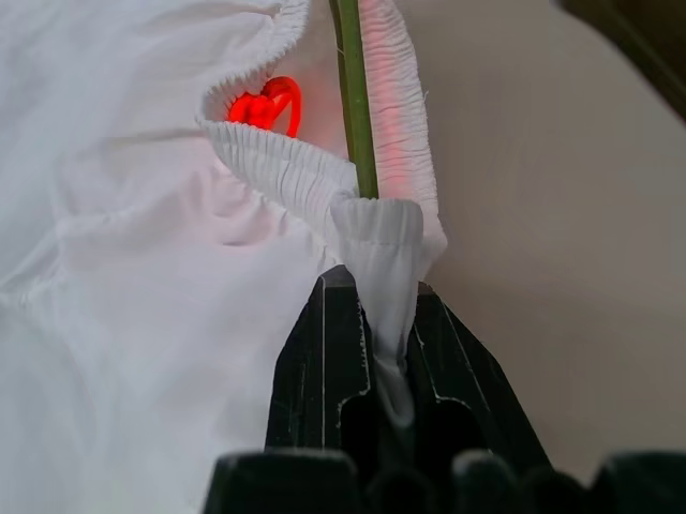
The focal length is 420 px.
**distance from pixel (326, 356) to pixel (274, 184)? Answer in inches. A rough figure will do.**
2 inches.

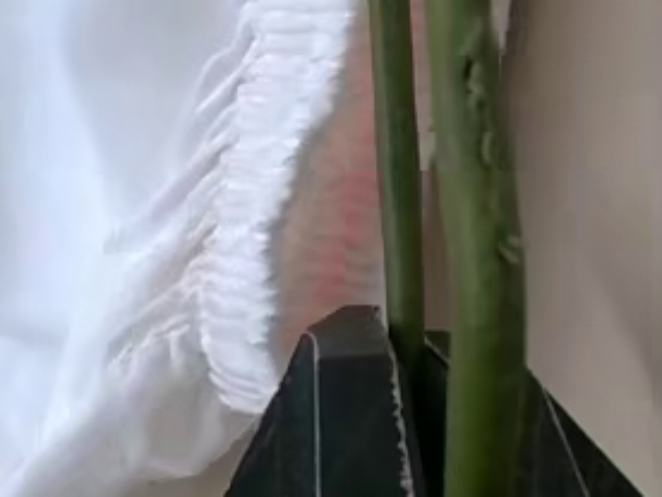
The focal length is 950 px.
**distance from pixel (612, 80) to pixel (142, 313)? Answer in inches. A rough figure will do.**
3 inches.

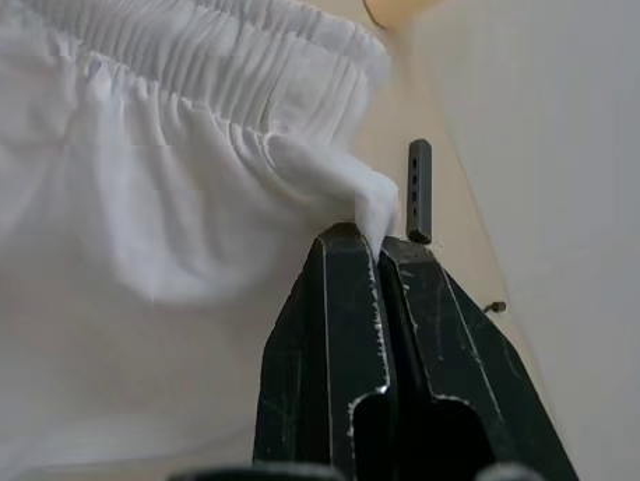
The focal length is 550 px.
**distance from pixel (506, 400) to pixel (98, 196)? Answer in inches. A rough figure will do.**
3 inches.

